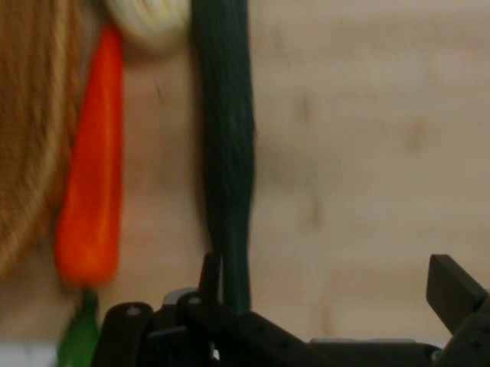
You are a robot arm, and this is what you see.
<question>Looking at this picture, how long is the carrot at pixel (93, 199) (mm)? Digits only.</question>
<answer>183</answer>
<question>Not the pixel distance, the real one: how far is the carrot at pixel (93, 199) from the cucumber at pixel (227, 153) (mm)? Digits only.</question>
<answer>99</answer>
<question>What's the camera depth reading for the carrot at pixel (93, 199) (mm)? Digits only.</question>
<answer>323</answer>
